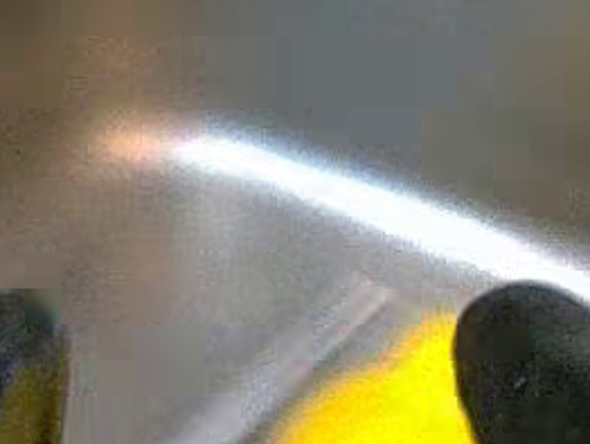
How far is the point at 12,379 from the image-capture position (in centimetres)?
7.6

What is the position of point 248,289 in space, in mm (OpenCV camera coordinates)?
(-18, 26, 335)

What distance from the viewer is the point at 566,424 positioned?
3.01 inches

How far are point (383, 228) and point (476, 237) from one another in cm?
3.5

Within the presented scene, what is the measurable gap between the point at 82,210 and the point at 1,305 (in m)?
0.257

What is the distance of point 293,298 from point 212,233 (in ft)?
0.143

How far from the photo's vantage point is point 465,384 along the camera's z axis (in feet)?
0.331

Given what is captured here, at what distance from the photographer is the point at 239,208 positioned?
1.188 feet

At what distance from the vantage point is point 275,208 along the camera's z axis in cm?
36.3

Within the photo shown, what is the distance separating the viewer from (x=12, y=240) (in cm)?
32.1

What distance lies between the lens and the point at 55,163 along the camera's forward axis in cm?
33.6

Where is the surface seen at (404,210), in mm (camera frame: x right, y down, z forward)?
(41, -4, 359)

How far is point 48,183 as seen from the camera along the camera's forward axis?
334 mm

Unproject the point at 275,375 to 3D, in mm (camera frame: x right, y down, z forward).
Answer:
(-7, 53, 308)

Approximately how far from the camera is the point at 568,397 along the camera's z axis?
0.078 meters
